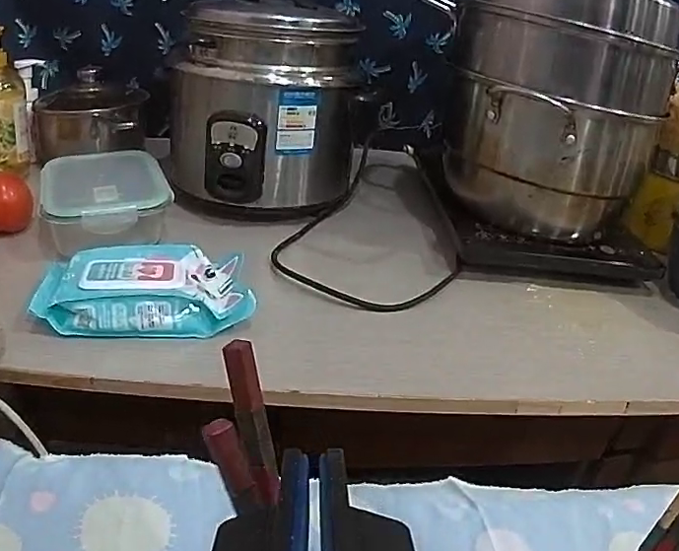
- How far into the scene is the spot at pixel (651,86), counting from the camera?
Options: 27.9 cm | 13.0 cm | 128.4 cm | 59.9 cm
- 59.9 cm
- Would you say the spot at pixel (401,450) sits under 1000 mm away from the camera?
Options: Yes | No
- Yes
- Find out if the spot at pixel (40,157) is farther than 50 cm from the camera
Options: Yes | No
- Yes
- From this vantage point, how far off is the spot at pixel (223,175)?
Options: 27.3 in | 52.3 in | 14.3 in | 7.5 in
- 27.3 in
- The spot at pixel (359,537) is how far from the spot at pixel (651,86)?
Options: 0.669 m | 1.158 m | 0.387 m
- 0.669 m
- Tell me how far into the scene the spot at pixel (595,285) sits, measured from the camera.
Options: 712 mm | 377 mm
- 712 mm
